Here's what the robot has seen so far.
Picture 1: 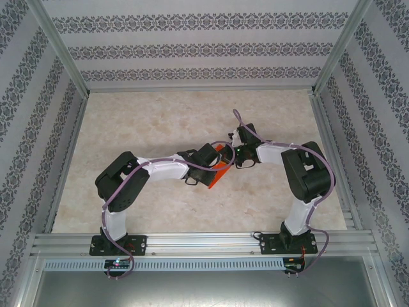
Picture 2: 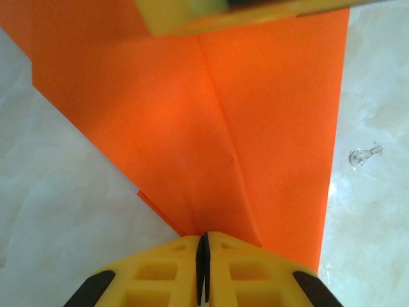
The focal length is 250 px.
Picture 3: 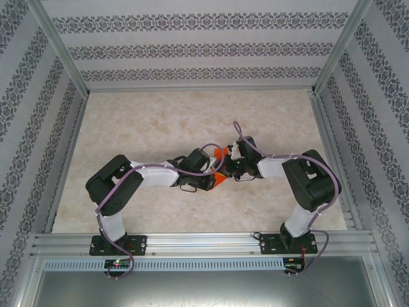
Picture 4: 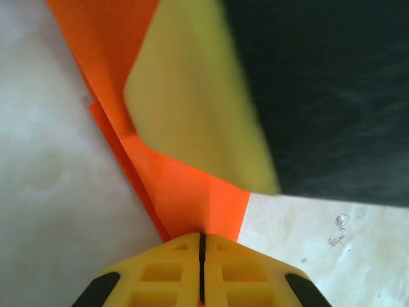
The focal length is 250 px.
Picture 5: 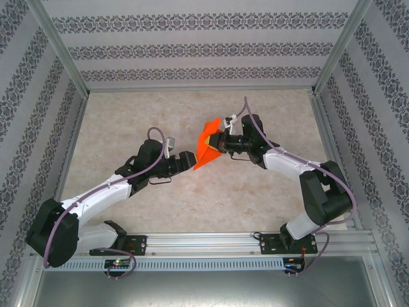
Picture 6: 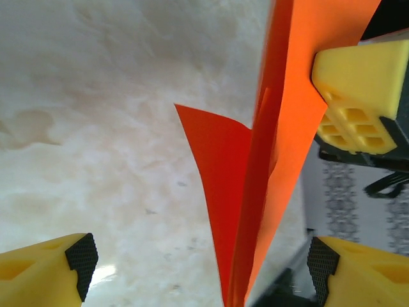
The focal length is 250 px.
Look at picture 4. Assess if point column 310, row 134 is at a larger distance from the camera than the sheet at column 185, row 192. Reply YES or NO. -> NO.
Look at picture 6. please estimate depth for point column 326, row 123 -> 0.14 metres.
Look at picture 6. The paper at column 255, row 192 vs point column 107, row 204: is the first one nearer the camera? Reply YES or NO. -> YES.
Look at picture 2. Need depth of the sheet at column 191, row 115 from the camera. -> 0.09 metres.
